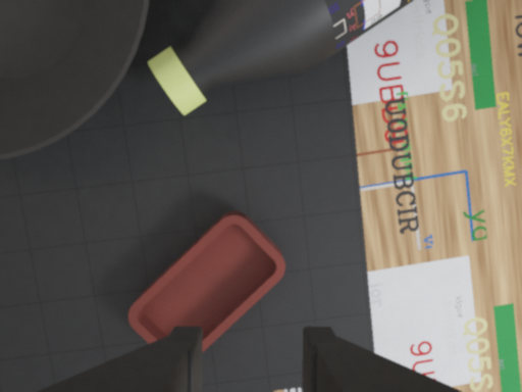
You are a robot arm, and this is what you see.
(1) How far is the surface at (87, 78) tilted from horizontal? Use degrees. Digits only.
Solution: 41
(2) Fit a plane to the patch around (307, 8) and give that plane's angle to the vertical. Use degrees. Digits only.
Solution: 68
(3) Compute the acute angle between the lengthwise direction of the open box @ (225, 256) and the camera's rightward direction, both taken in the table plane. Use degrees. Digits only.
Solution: 44
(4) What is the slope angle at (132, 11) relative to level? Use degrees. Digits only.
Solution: 45
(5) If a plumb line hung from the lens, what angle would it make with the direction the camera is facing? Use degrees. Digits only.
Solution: 7
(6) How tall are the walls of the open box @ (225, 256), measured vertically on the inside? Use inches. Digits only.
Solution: 0.5
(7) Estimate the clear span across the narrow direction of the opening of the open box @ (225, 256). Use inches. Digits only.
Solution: 1.5
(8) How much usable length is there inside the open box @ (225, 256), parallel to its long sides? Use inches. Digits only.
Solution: 3.1
